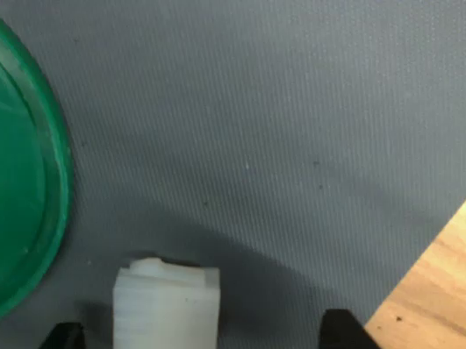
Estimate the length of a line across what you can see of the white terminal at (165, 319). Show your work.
Real span ≈ 2.4 cm
Edge pixels: (114, 317), (217, 321)
Span in pixels = √((217 - 114)² + (321 - 317)²) = 103 px
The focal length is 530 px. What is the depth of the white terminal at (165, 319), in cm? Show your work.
Depth = focal length × real span / span in pixels = 530 × 2.4 / 103 = 12.3 cm
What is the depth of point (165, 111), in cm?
11.7
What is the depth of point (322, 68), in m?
0.11
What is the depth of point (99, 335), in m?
0.14
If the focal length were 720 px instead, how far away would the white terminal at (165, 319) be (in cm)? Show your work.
Depth = focal length × real span / span in pixels = 720 × 2.4 / 103 = 16.8 cm
